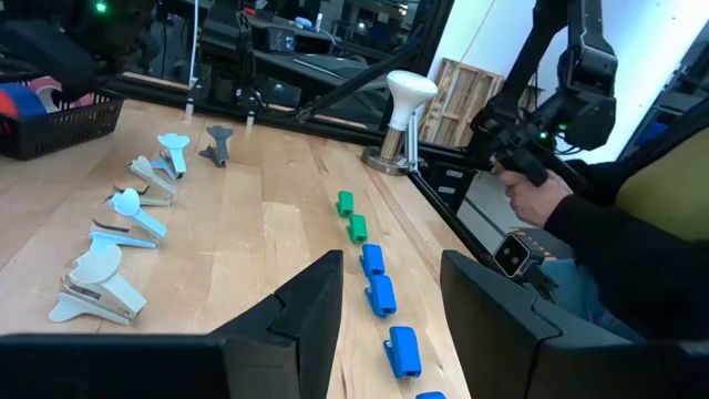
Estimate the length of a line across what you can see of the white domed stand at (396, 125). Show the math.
Actual size: about 18.9 cm
Opposite edges: (379, 171), (416, 74)
Apparent size = sqrt((416 - 379)^2 + (171 - 74)^2) = 104 px
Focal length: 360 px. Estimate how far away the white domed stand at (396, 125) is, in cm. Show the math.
Depth = focal length * actual size / apparent size = 360 * 18.9 / 104 = 65.4 cm
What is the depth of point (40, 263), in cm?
27.8
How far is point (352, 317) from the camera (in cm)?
33.7
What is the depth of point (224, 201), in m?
0.440
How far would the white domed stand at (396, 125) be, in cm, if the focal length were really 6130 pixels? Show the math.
Depth = focal length * actual size / apparent size = 6130 * 18.9 / 104 = 1114.0 cm
